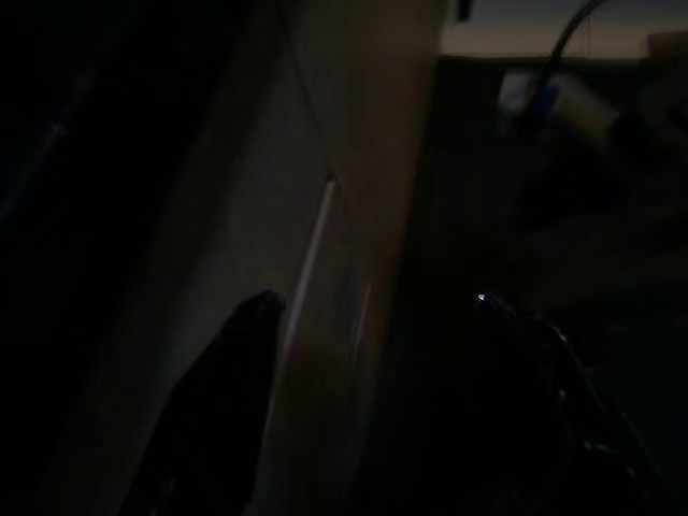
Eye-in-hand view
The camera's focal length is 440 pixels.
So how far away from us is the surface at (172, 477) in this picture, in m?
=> 0.065
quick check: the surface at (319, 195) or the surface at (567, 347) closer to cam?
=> surface at (567, 347)
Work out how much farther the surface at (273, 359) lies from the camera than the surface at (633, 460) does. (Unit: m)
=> 0.033
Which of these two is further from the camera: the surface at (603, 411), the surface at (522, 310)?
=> surface at (522, 310)
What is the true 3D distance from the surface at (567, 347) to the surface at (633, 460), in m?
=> 0.022
